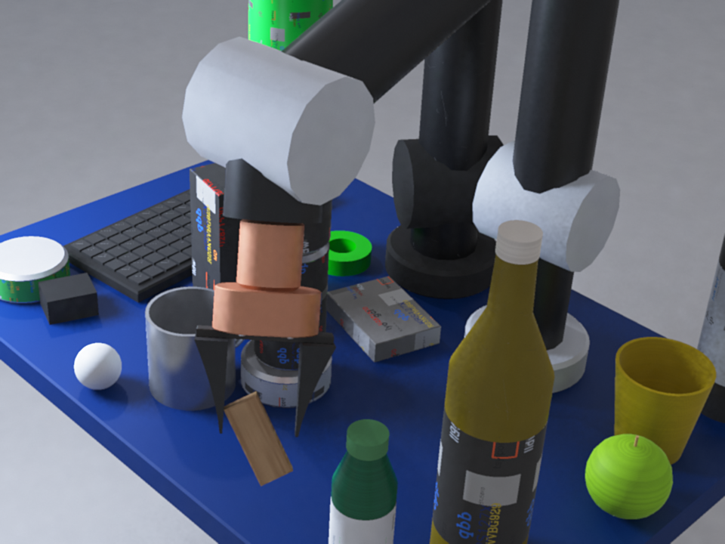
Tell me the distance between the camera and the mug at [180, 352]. 107.4 centimetres
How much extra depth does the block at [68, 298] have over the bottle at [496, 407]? 36.4 centimetres
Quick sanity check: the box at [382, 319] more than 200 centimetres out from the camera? No
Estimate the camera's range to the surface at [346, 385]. 115.1 centimetres
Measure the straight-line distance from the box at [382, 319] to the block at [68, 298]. 31.3 centimetres
